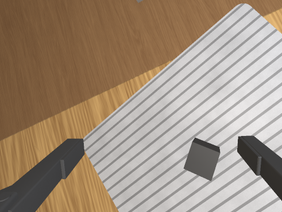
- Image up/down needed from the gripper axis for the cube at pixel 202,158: down
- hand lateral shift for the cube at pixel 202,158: right: 5.2 centimetres
